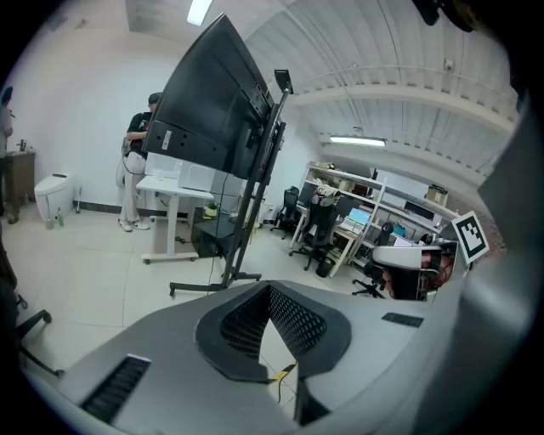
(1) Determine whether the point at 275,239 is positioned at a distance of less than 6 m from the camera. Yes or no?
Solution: yes
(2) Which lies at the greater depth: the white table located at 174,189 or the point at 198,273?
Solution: The point at 198,273, by depth.
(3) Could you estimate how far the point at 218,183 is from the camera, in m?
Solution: 1.58 m from the camera.
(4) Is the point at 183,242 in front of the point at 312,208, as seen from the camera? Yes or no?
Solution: yes
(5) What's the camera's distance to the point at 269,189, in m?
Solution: About 2.80 m.
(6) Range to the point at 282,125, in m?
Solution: About 0.84 m from the camera.
